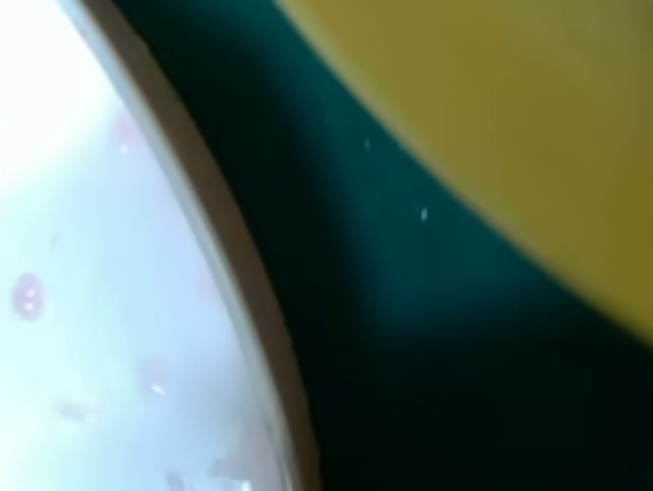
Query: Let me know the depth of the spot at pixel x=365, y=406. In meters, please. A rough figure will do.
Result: I'd estimate 0.10 m.
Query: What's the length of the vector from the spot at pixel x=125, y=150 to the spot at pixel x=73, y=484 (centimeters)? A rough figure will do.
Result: ~4 cm
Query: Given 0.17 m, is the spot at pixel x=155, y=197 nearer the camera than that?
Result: Yes.
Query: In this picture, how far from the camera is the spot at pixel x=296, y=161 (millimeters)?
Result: The camera is 93 mm from the spot at pixel x=296, y=161.
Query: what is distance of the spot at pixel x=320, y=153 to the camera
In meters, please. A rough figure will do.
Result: Somewhere near 0.09 m.
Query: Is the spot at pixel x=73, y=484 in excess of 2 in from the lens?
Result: Yes.
